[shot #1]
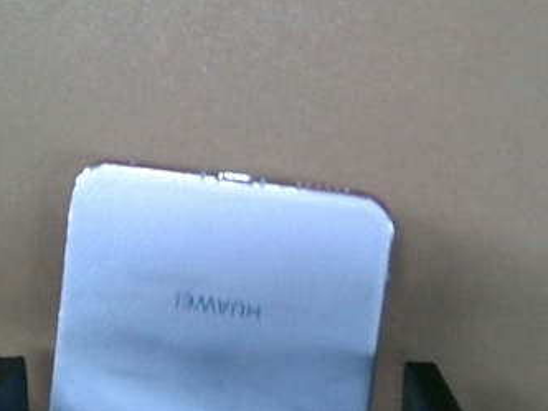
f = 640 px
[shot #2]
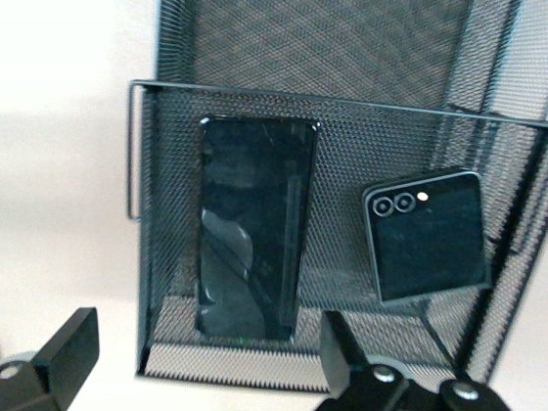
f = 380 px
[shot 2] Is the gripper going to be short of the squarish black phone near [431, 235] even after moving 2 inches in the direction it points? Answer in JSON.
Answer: {"answer": true}
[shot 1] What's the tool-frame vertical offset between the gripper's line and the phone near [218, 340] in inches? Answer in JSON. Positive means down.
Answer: {"down_in": -0.7}
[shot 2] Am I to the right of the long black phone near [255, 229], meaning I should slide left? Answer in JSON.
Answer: {"answer": false}
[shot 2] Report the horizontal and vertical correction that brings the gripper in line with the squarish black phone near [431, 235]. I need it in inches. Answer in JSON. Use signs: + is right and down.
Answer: {"right_in": 5.3, "down_in": -0.7}
